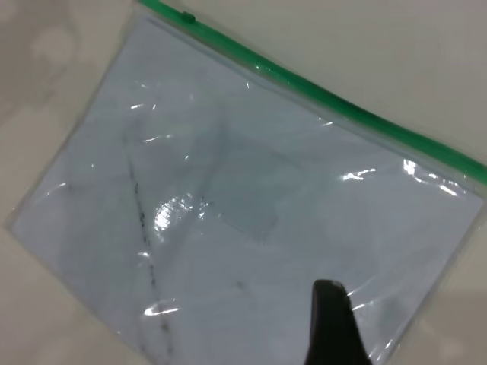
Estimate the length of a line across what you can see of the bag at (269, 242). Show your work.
True size ≈ 31.0 cm
Endpoints: (63, 144), (417, 313)
Size in pixels = √((417 − 63)² + (313 − 144)²) = 392 px
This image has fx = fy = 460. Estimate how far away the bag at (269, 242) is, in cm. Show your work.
Distance from the camera = focal length × true size / size in pixels = 460 × 31.0 / 392 = 36.4 cm
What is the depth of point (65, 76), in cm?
42.5
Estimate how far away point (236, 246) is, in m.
0.336
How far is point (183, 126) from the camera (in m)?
0.375
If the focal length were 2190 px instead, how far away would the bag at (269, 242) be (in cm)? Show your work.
Distance from the camera = focal length × true size / size in pixels = 2190 × 31.0 / 392 = 173.2 cm
